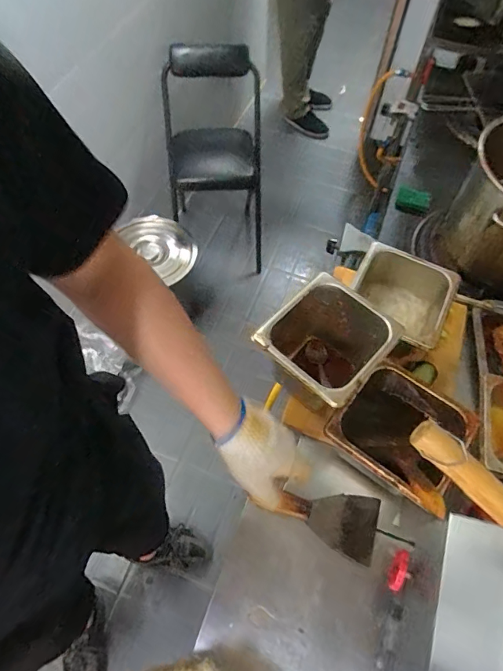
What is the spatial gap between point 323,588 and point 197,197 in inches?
61.89

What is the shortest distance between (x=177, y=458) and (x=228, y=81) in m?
1.245

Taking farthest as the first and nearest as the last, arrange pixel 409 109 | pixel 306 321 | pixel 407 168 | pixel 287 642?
pixel 409 109
pixel 407 168
pixel 306 321
pixel 287 642

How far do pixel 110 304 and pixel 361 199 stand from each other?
173.7cm

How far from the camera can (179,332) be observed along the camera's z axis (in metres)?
0.491

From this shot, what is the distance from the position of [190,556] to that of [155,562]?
0.340ft

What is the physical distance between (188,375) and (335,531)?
349 millimetres

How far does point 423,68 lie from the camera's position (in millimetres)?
1464

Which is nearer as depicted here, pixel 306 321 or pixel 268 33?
pixel 306 321

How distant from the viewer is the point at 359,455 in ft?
1.919

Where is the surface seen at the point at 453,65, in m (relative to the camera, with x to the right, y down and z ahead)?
(0.616, -0.823, 1.353)

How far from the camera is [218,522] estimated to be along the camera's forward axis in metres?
1.379

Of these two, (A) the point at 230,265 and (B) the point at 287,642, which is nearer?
(B) the point at 287,642

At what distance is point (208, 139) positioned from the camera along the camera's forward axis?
1544 mm

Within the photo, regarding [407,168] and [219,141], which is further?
[219,141]

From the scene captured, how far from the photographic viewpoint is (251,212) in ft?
5.966

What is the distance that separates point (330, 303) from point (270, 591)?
1.400 ft

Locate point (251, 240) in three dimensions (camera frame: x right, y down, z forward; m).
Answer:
(0.001, -0.391, 1.817)

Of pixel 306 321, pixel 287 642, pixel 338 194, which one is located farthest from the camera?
pixel 338 194

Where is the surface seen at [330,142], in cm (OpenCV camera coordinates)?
(38.1, -93.0, 213.5)

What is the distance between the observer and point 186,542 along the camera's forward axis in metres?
1.271

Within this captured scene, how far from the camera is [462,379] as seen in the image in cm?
76.8

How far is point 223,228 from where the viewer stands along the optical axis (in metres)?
1.828
